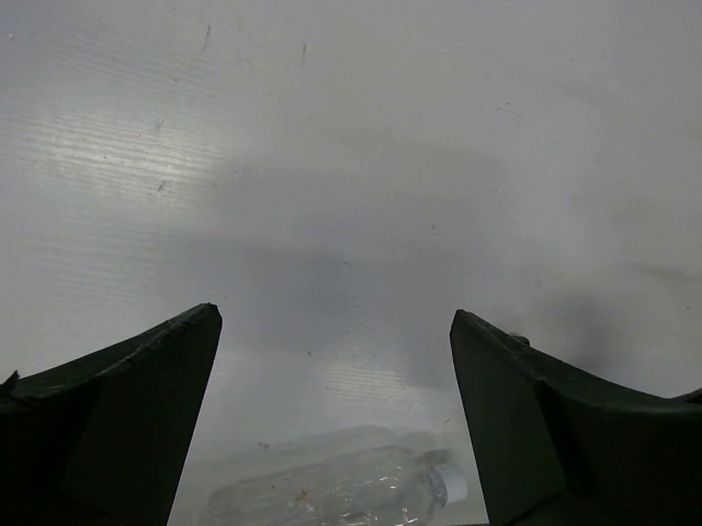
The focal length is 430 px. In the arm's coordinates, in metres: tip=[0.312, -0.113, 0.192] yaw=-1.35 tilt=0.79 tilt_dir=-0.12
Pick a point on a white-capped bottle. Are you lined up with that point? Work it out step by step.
White-capped bottle: at (381, 487)
Spot straight below the gripper: (267, 256)
Error right in the picture ≈ 0.094 m
Error up in the picture ≈ -0.210 m
Picture right, in the arm's axes = (cos(yaw), sin(yaw)) = (cos(-1.35), sin(-1.35)) = (0.219, -0.976)
Picture up, in the arm's axes = (-sin(yaw), cos(yaw)) = (0.976, 0.219)
Move = error right × picture right + error up × picture up = 0.094 × (0.219, -0.976) + (-0.210) × (0.976, 0.219) = (-0.184, -0.138) m
Goal = tip + move = (0.312, -0.113) + (-0.184, -0.138) = (0.128, -0.251) m
Length of the move = √((-0.184)² + (-0.138)²) = 0.230 m
Lined up (within 0.02 m)? 0.230 ≥ 0.02, so no
